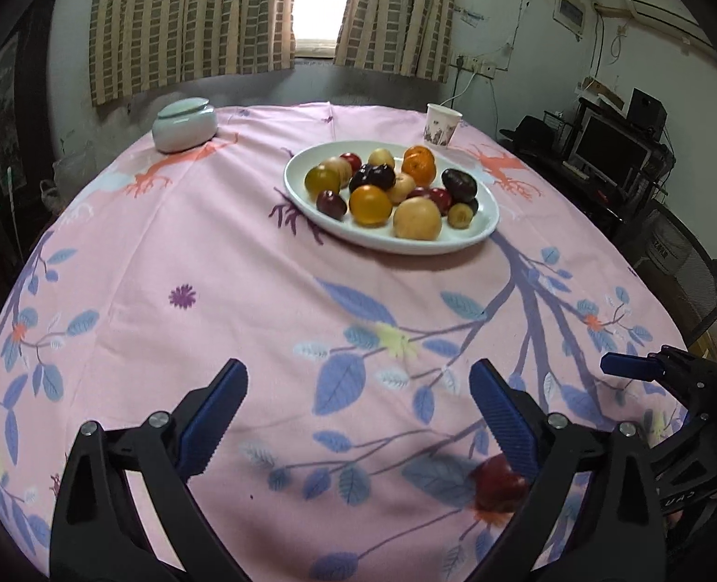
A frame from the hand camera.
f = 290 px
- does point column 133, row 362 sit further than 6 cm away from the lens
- Yes
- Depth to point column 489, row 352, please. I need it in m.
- Roughly 0.204 m.
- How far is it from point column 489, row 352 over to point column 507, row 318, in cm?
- The distance is about 4.7 cm.
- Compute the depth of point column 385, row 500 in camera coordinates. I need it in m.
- It's about 0.126 m away.
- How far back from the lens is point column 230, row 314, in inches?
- 7.9 in.
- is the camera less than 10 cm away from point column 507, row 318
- No
